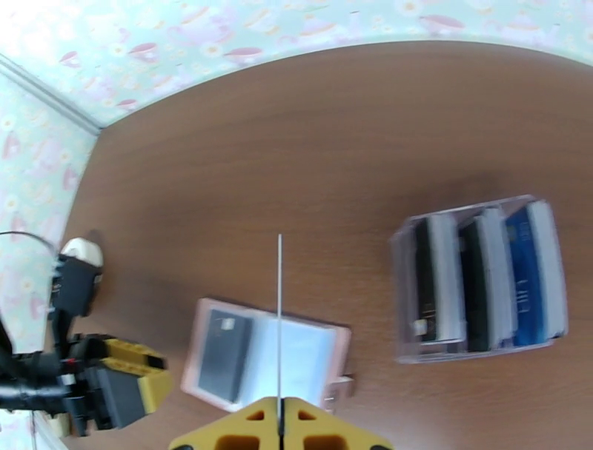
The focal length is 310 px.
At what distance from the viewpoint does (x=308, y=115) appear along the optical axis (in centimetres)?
34.2

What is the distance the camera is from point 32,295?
0.50 meters

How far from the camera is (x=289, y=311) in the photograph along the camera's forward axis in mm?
283

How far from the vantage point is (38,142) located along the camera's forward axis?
49.1 centimetres

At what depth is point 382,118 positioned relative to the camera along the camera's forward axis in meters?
0.30

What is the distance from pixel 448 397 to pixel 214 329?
23.1 cm

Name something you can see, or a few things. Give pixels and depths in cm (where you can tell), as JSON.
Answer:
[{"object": "card holder", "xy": [267, 355], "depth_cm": 26.9}, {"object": "thin card", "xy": [280, 317]}]

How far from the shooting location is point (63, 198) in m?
0.58

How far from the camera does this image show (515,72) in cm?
24.9

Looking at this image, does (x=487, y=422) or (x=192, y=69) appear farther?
(x=192, y=69)

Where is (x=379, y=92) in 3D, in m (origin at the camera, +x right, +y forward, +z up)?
(0.099, 0.313, 0.174)

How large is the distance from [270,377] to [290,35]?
0.46 metres

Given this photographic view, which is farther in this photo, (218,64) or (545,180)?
(218,64)

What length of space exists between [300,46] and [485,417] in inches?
20.68

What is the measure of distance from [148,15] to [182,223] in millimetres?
352

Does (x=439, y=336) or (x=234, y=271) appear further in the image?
(x=234, y=271)

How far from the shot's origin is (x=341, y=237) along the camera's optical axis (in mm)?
284

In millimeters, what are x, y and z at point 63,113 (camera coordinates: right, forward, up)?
(-546, 531, 316)
